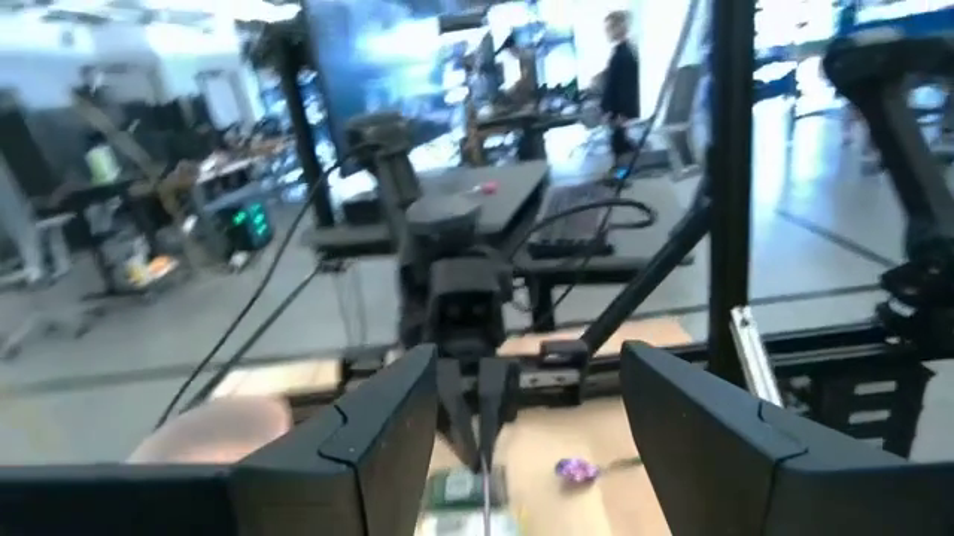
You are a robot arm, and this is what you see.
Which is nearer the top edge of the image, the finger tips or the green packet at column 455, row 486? the finger tips
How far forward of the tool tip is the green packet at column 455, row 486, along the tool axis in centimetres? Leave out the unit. 26.2
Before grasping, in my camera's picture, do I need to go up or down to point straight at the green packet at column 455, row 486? down
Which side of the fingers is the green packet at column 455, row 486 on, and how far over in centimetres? 3.5 left
